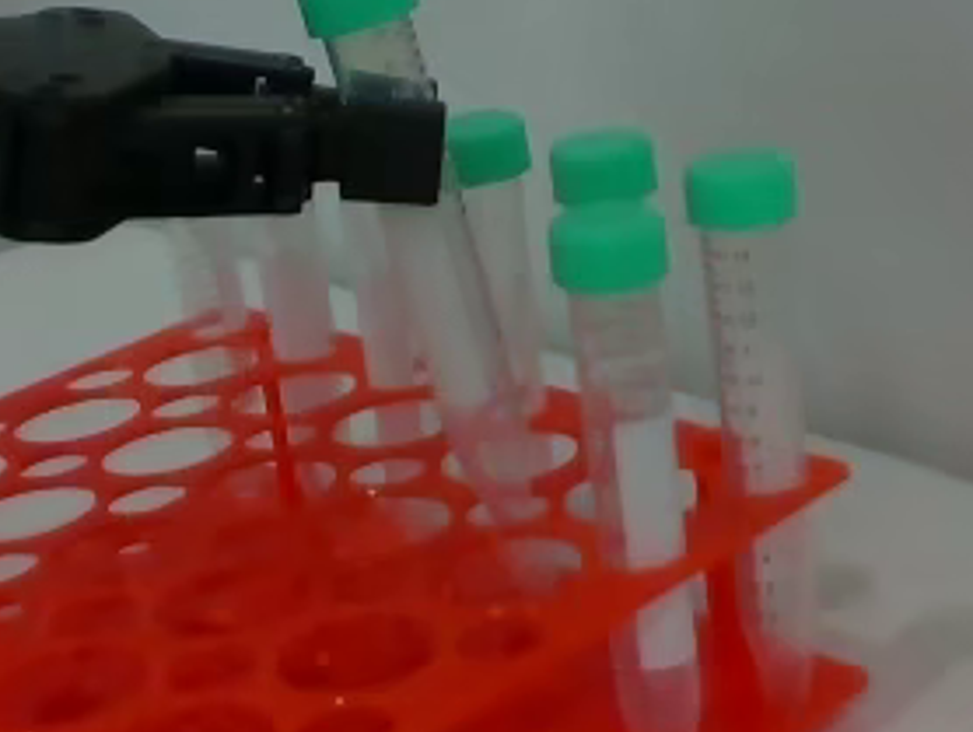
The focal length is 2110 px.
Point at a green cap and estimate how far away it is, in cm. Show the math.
Position in the image: (743, 187)
Opposite edges: (687, 190), (796, 190)
Size in pixels = 796 − 687 = 109 px
Actual size ≈ 2.0 cm
Distance from the camera = focal length × actual size / size in pixels = 2110 × 2.0 / 109 = 38.7 cm
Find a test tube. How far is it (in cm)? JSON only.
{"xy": [610, 250], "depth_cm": 37.1}
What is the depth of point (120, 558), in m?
0.430
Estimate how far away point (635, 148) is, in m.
0.419
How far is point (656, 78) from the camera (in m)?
0.590
